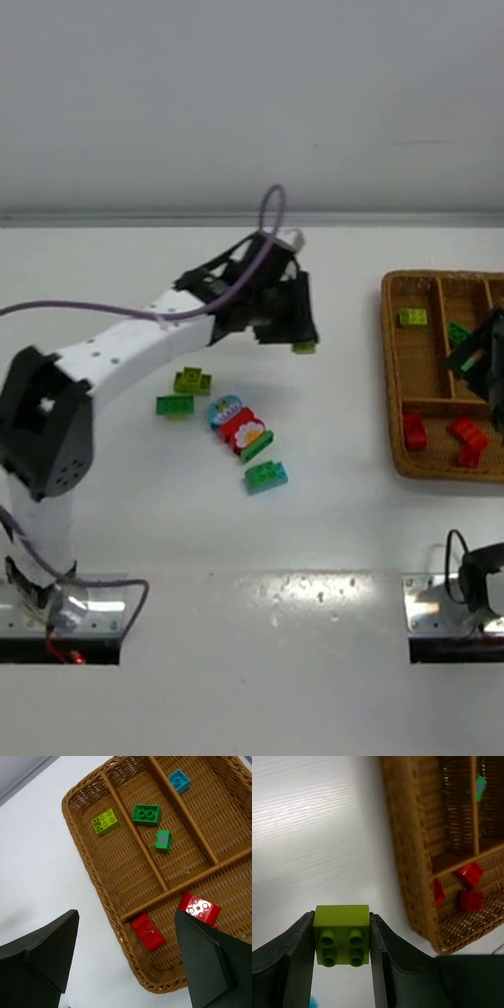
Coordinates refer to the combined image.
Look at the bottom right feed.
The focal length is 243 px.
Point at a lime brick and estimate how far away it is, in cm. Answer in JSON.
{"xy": [341, 934], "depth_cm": 13.3}
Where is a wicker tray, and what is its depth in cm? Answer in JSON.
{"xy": [401, 832], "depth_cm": 31.3}
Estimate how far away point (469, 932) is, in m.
0.373
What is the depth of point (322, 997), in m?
0.336
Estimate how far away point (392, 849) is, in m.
0.338
